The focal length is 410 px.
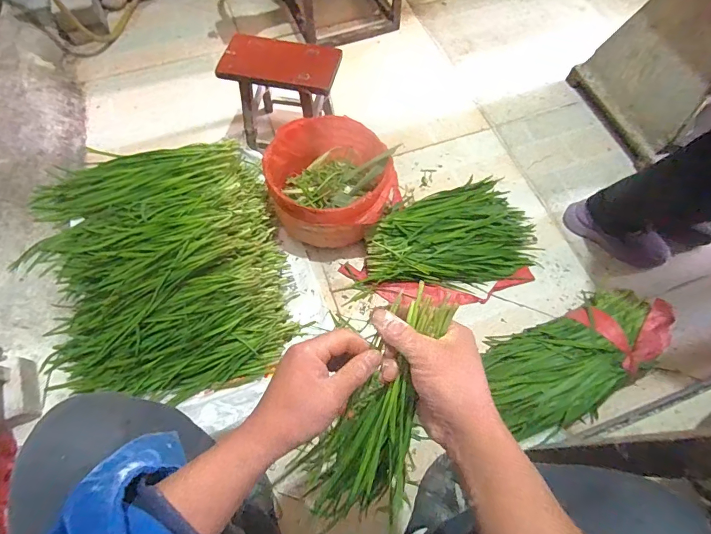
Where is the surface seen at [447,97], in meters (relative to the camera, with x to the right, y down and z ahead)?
(0.282, -0.522, 1.256)

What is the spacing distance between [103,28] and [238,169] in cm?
83.0

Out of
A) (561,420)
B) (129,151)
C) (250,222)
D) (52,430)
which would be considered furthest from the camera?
(129,151)

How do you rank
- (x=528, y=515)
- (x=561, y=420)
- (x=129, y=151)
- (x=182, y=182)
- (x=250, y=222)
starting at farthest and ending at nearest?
1. (x=129, y=151)
2. (x=182, y=182)
3. (x=250, y=222)
4. (x=561, y=420)
5. (x=528, y=515)

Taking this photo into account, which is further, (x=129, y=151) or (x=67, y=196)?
(x=129, y=151)

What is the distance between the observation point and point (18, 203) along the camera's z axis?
1039mm

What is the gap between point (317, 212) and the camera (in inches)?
34.14

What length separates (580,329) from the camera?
2.719 feet

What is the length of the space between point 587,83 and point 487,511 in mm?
1266

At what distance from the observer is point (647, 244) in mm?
943

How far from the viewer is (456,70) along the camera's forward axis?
129.4 cm

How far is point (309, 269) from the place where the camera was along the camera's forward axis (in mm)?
1004

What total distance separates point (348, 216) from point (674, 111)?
82.6 cm

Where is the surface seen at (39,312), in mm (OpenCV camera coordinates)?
(-721, 104, 932)

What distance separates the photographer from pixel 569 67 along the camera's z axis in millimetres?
1259

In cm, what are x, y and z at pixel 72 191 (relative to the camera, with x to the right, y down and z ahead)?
(-74.8, -19.9, 108.1)

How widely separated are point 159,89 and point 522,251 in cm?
120.6

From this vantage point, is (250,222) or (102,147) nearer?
(250,222)

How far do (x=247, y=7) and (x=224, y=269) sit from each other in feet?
3.588

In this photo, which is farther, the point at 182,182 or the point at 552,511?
the point at 182,182

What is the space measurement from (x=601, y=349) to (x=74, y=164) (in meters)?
1.377

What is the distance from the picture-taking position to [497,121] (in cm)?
120.2

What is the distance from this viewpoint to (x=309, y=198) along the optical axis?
1.018m
